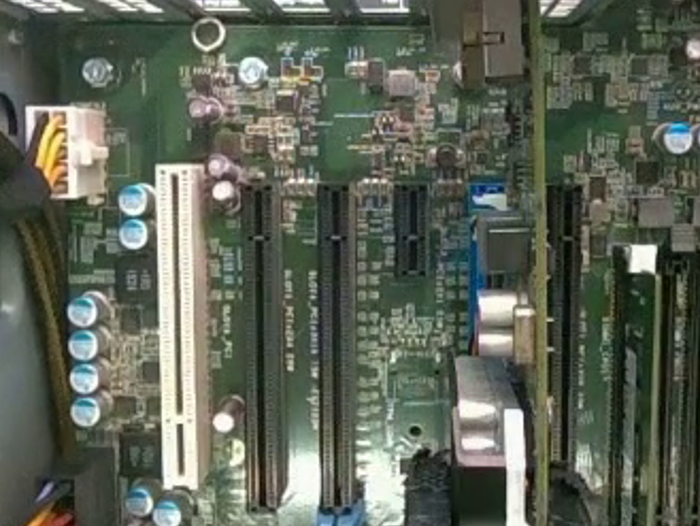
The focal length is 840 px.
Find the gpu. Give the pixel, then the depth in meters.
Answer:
(492,454), 0.131 meters

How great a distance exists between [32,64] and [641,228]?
17.0 centimetres

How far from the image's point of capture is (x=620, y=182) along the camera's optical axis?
0.733 feet

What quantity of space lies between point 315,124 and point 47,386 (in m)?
0.104

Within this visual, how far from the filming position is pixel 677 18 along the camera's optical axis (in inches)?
8.50

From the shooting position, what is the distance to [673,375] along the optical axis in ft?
0.741

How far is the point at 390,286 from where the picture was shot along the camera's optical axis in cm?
23.3

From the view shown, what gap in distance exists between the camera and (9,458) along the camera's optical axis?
0.227 metres

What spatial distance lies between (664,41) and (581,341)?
8.6 cm

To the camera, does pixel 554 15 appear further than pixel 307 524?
No

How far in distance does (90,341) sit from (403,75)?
110mm

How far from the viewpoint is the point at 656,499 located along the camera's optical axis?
230 millimetres

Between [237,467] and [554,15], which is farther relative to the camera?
[237,467]

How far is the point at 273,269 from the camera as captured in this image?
9.18 inches

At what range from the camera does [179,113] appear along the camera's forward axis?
0.233m

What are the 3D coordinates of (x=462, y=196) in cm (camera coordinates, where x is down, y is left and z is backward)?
(-1.8, -3.1, -22.8)

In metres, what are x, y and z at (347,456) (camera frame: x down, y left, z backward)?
(0.054, 0.000, -0.238)
